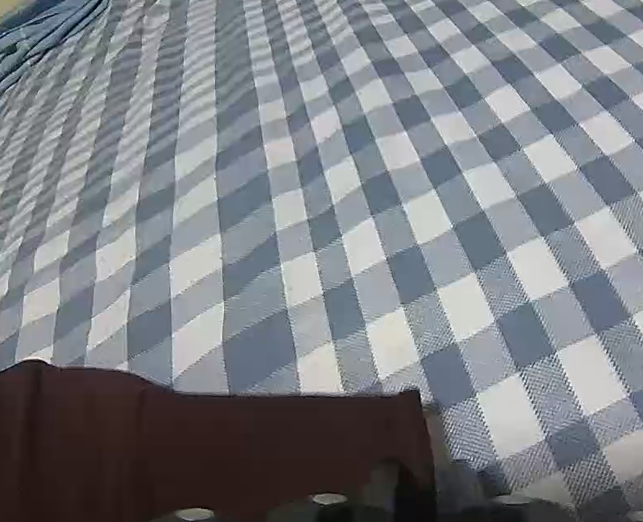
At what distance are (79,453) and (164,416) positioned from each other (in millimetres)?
59

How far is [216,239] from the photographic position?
31.4cm

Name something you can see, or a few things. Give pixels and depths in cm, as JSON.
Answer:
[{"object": "blue-checked bed", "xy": [576, 189], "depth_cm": 23.1}]

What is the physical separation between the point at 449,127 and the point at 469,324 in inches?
4.63

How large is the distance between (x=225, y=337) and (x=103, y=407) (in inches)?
2.62

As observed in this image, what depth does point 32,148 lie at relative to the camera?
1.890 feet

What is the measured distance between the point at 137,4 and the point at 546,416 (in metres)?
0.779

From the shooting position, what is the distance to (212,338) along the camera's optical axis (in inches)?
10.58

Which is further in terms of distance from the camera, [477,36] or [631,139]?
[477,36]

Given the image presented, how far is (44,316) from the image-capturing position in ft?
1.156

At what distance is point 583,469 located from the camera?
161 millimetres

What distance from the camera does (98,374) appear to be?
281mm

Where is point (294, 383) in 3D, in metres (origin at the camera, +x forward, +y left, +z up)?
(0.231, 0.011, -0.046)

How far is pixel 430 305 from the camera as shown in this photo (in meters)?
0.226

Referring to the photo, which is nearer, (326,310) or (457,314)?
(457,314)

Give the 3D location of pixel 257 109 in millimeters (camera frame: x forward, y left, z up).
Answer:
(388, 43, 98)

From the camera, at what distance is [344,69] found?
0.372 meters

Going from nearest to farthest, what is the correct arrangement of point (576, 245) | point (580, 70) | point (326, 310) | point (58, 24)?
point (576, 245)
point (326, 310)
point (580, 70)
point (58, 24)
